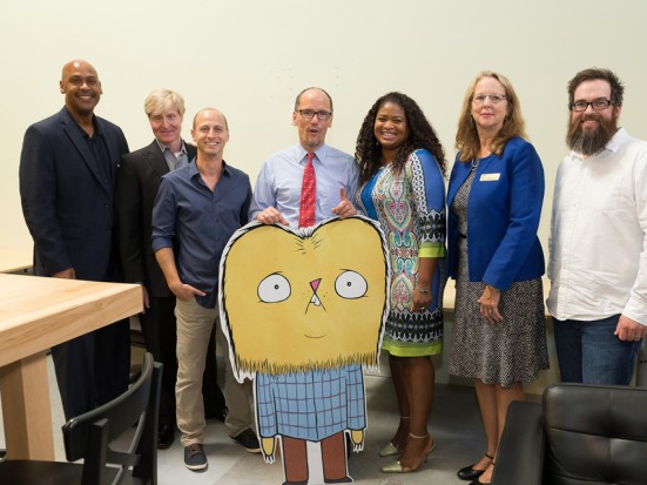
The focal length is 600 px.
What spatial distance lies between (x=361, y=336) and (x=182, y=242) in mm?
885

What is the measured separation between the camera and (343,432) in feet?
7.84

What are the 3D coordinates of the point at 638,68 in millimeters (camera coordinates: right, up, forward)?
(1641, 906, 3086)

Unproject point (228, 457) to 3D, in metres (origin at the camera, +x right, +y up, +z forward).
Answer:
(-0.44, -1.00, 2.80)

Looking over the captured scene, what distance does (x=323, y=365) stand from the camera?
93.0 inches

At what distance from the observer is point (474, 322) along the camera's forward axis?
2.34m

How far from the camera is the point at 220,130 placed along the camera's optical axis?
258 centimetres

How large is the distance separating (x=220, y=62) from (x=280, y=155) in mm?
1588

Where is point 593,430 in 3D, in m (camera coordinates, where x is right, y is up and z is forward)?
(0.73, -0.51, 1.60)

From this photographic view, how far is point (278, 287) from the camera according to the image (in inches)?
92.0

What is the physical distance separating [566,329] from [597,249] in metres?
0.34

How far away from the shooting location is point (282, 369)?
92.8 inches

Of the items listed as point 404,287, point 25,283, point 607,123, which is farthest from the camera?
point 404,287

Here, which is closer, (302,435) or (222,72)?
(302,435)

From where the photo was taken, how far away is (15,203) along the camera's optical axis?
15.2 ft

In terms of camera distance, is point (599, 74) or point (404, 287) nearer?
point (599, 74)

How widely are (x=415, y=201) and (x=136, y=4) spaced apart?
109 inches

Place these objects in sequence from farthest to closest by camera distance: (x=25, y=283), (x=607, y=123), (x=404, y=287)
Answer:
(x=404, y=287) > (x=607, y=123) > (x=25, y=283)

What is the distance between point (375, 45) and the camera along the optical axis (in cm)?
356

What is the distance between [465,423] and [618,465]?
1.68 meters

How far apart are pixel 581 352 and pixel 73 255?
2.23 meters

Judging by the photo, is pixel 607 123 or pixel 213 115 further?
pixel 213 115

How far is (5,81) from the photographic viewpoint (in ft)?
14.8
